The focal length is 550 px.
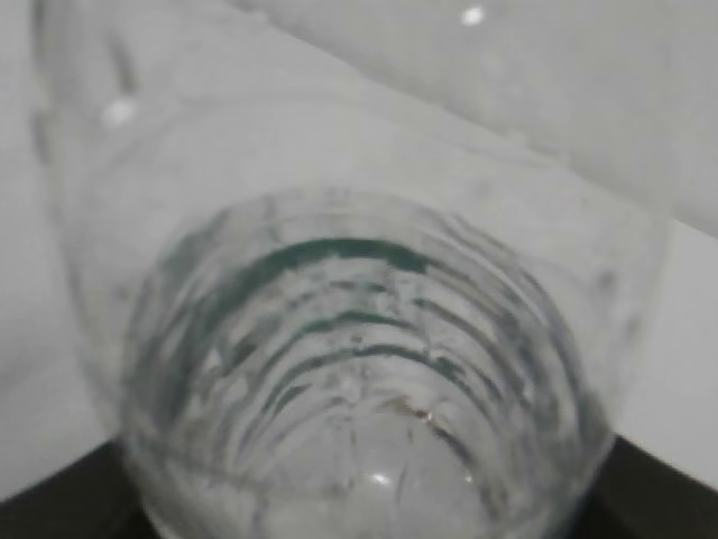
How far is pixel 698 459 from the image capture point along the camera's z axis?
26.7cm

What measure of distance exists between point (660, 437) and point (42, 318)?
326 millimetres

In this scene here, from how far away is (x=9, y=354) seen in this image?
0.286 metres

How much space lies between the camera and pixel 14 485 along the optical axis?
0.238 metres

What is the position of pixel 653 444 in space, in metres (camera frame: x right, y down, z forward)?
(0.142, 0.095, 0.270)

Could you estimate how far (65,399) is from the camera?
270 millimetres

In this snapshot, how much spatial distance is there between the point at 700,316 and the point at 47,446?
1.197 feet

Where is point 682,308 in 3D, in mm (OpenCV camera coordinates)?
(199, 37, 344)

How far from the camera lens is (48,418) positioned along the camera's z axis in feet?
0.860

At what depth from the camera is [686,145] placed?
41.0 centimetres

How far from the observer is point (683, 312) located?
1.120ft

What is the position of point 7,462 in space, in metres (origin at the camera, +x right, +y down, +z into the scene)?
(-0.157, 0.095, 0.245)

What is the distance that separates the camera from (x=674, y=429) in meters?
0.277

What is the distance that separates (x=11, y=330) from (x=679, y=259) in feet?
1.349

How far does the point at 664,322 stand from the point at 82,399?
0.325 meters

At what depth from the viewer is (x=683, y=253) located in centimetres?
38.3
